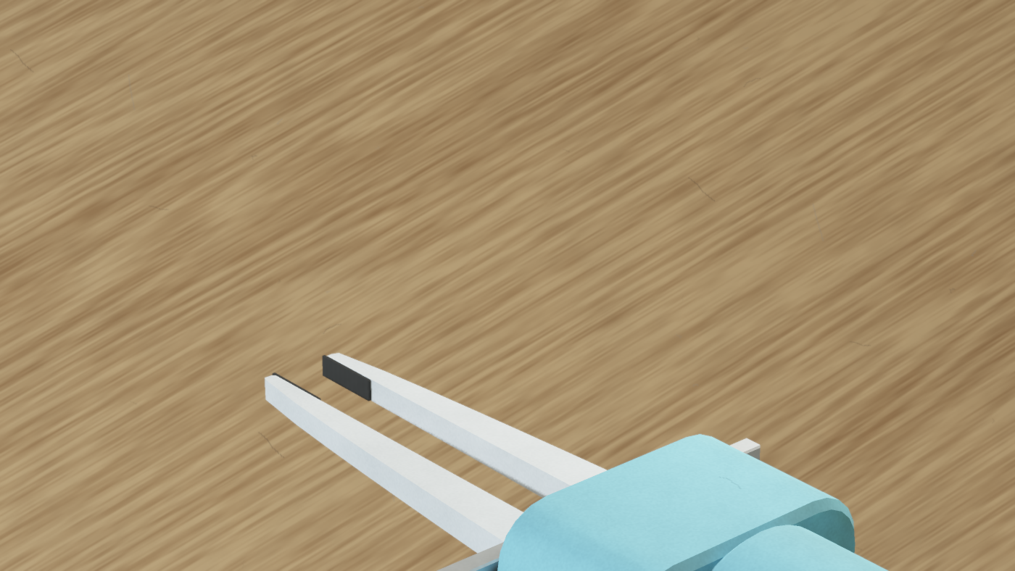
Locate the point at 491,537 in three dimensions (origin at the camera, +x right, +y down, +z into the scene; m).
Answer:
(-0.004, 0.063, 0.661)

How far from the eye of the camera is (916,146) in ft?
6.31

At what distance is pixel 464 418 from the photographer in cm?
71.9

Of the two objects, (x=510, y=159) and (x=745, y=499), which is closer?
(x=745, y=499)

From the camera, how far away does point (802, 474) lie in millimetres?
1820

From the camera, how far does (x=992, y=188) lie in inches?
75.12

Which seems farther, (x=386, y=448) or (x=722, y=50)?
(x=722, y=50)

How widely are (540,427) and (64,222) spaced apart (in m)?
0.38

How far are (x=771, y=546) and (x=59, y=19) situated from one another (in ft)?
4.73

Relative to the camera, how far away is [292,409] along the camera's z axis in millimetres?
731

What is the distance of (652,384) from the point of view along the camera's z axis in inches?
72.77

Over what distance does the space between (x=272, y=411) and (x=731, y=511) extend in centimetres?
123.3

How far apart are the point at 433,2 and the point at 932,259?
0.42m

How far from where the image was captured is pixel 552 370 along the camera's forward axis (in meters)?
1.85

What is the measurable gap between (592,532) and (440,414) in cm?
10.9

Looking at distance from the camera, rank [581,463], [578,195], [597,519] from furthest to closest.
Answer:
1. [578,195]
2. [581,463]
3. [597,519]

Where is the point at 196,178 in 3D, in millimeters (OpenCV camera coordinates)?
(-226, -78, 1917)

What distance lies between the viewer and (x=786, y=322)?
1866 mm

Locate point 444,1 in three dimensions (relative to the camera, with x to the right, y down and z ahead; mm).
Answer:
(-47, -212, 1975)

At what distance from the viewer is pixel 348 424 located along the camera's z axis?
717 millimetres

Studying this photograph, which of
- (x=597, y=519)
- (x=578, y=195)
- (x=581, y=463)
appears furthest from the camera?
(x=578, y=195)

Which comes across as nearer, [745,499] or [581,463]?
[745,499]

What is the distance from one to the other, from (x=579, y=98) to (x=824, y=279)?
0.23 meters
